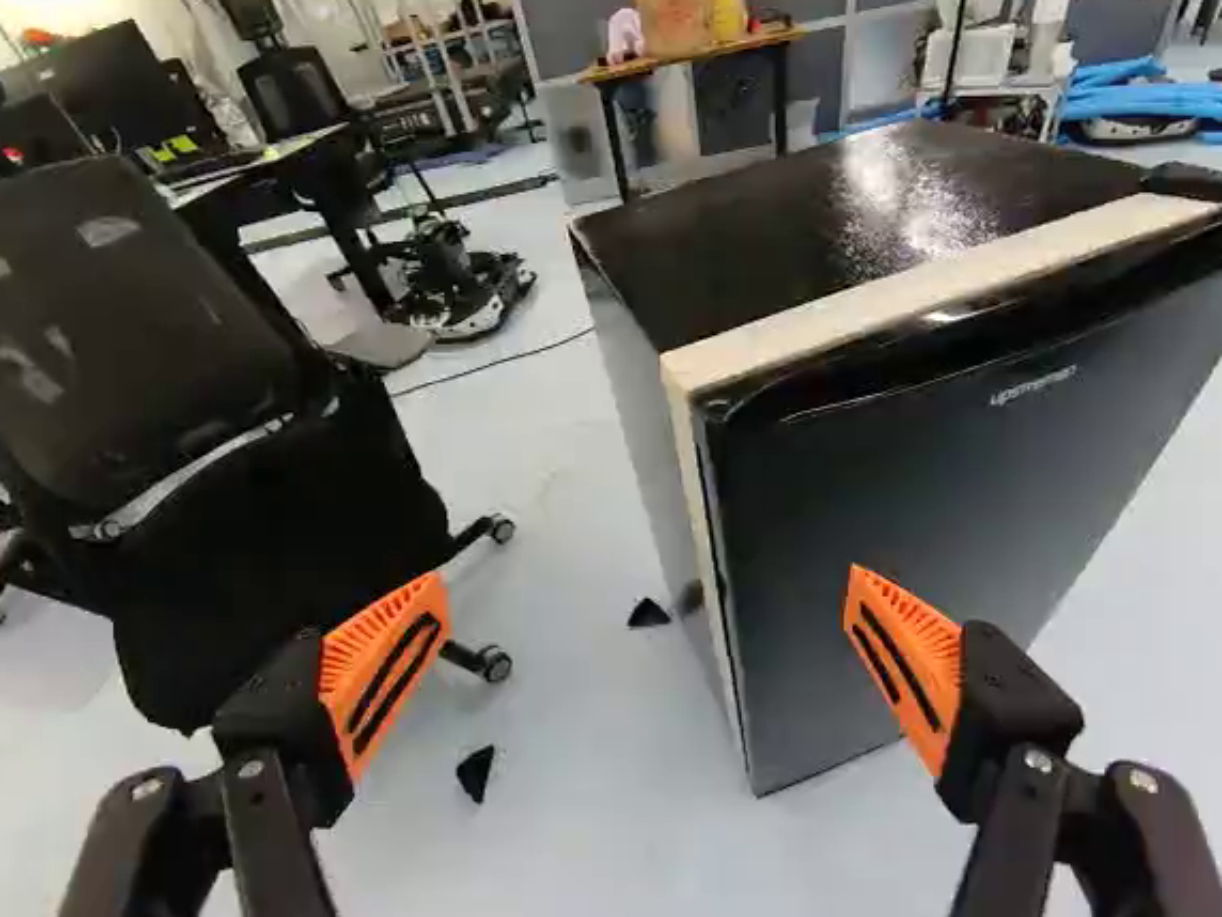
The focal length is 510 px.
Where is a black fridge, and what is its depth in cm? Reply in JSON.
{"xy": [913, 349], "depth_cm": 30.7}
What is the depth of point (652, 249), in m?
0.462
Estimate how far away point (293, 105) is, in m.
1.866
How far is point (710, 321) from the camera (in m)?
0.353
